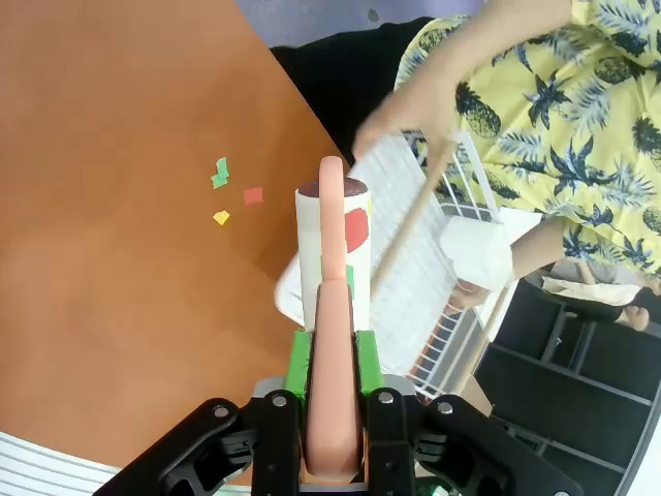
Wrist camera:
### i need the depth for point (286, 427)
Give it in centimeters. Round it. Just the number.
9

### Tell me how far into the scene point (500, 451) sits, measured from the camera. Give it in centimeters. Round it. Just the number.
8

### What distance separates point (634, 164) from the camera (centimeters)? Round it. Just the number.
34

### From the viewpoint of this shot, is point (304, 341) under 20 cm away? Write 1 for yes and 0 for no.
1

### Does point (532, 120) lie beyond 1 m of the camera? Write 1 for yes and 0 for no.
0

